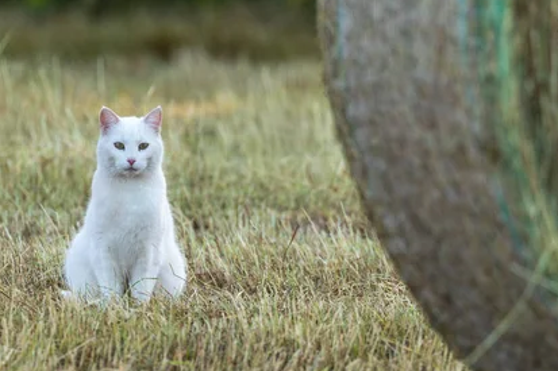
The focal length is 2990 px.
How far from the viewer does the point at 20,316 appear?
9.04 m

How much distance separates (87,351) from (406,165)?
203 centimetres

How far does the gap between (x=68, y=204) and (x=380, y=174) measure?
6096mm

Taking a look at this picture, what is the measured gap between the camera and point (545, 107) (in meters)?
6.39

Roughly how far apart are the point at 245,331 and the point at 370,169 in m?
1.81

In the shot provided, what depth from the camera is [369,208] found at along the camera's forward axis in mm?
7048

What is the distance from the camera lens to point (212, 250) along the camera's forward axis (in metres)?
10.7

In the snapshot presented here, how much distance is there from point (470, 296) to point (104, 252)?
328 cm

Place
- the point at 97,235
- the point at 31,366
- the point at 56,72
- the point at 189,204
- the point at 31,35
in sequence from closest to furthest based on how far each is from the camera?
1. the point at 31,366
2. the point at 97,235
3. the point at 189,204
4. the point at 56,72
5. the point at 31,35

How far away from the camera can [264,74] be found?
2079 cm

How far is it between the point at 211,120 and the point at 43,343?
29.8 feet

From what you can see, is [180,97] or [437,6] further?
[180,97]

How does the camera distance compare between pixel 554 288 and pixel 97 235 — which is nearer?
pixel 554 288

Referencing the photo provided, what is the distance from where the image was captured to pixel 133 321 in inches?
345

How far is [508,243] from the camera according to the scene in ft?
21.1

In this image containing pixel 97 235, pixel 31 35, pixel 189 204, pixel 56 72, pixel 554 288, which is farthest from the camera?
pixel 31 35

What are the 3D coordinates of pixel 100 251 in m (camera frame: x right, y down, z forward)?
(-0.59, 0.22, 9.84)

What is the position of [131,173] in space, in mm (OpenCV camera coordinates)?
(-493, -41, 10013)

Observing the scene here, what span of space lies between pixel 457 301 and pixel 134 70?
689 inches

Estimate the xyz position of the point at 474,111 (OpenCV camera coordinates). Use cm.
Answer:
(42, -16, 641)

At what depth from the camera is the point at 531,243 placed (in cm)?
638

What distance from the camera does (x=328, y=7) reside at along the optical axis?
277 inches

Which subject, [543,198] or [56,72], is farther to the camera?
[56,72]
